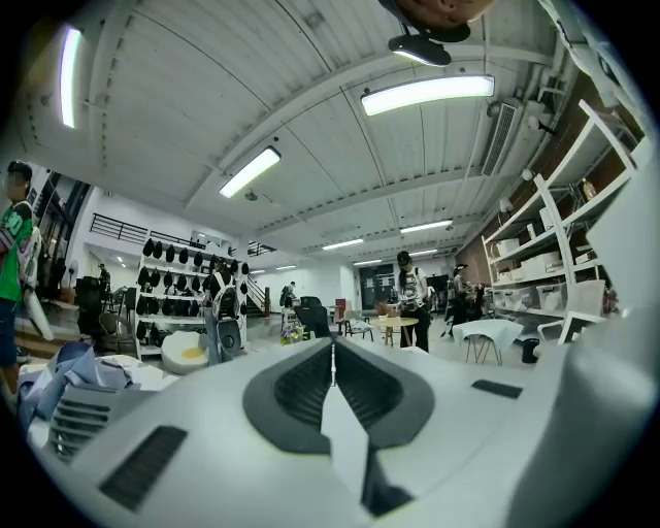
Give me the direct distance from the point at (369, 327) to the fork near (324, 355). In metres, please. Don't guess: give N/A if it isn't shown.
N/A

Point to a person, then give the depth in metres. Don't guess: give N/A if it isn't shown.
(409, 295), 1.93m

